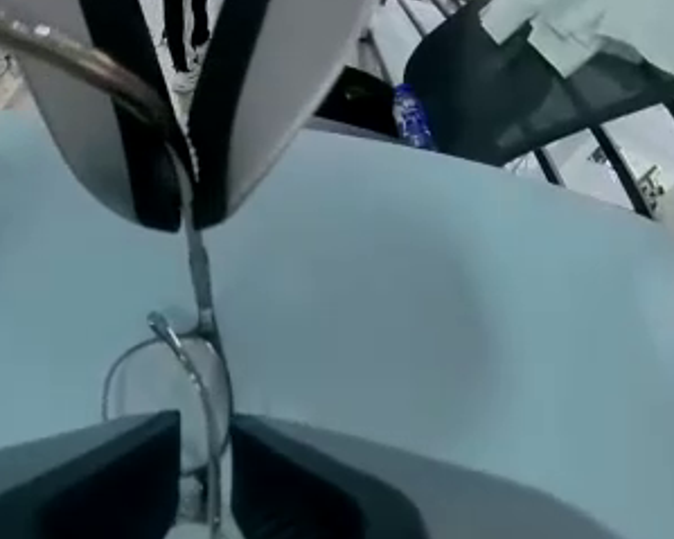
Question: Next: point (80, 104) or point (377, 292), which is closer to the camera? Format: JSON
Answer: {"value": "point (80, 104)"}

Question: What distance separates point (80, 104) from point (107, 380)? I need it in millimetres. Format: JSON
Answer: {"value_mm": 114}

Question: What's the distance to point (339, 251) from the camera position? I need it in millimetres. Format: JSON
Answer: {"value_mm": 185}

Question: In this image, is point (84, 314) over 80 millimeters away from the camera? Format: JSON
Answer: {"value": true}

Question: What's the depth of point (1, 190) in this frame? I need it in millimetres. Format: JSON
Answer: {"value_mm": 129}

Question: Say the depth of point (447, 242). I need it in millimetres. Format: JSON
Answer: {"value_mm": 212}

